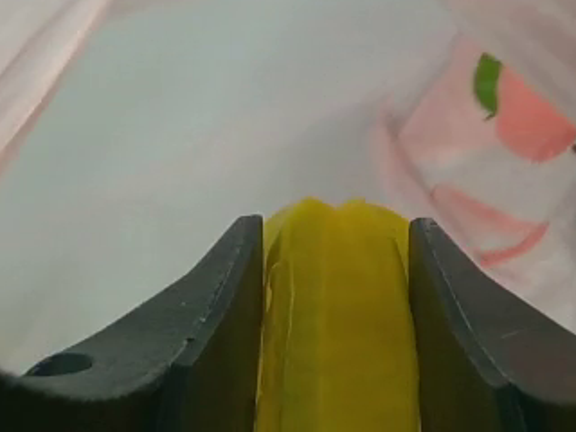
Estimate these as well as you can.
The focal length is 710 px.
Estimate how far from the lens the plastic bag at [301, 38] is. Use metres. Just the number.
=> 0.364
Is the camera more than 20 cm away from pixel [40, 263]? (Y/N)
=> Y
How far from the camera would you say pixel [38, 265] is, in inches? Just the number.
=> 15.8
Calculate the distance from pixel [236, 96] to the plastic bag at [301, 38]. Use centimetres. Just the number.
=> 4.6
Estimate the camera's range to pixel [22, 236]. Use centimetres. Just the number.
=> 40.5
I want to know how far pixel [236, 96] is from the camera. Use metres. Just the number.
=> 0.373
